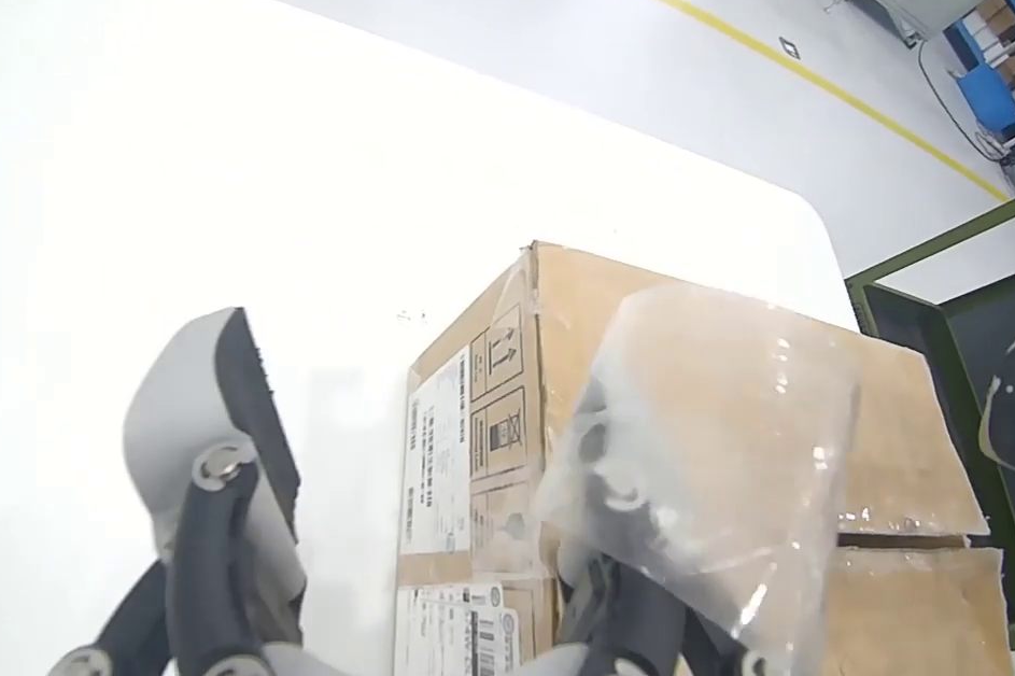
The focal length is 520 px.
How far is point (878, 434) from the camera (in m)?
0.279
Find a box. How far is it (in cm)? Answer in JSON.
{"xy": [916, 658], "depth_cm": 23.1}
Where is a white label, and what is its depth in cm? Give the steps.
Location: (437, 409)
Edges: (435, 374), (435, 552)
Size in the image = 552 - 374 = 178 px
Actual size ≈ 9.9 cm
Depth = focal length * actual size / size in the image = 520 * 9.9 / 178 = 28.9 cm
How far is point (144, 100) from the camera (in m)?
0.362
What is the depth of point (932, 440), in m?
0.297
